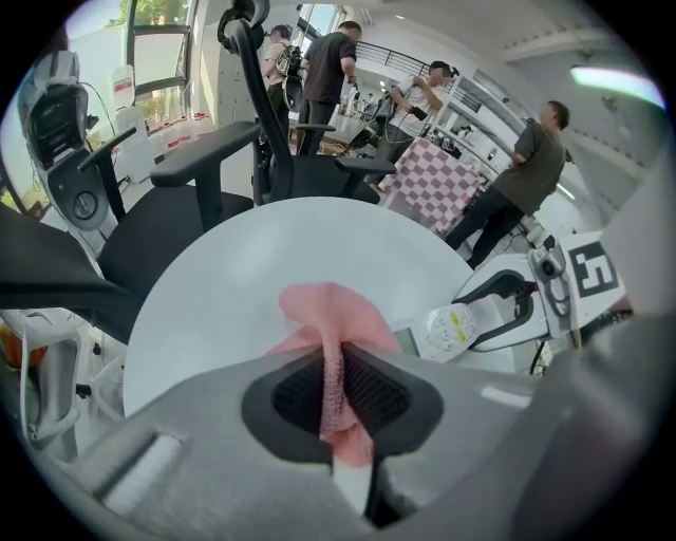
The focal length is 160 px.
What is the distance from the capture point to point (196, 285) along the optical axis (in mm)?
114

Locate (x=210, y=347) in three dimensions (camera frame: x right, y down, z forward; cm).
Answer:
(-9.7, 6.2, 9.5)

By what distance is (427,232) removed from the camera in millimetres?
283

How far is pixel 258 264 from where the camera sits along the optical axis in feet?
0.48

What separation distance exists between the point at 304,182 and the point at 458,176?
1196mm

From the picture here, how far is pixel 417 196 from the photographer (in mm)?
1282

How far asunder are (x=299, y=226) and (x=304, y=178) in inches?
25.36

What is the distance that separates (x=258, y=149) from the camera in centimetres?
49.3

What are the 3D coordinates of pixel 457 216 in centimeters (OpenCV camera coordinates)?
(103.8, -43.5, 116.1)

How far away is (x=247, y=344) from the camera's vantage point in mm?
106

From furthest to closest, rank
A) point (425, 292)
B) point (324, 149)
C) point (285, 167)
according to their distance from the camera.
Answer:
point (324, 149) → point (285, 167) → point (425, 292)

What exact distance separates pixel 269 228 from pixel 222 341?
12.6cm

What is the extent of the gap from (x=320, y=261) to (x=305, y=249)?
2.2 centimetres

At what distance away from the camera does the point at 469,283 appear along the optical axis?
0.16 metres

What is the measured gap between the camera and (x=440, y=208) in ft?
3.99

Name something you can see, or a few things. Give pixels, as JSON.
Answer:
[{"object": "pink cloth", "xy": [327, 314]}]

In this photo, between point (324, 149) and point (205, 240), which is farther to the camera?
point (324, 149)

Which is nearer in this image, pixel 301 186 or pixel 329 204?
pixel 329 204
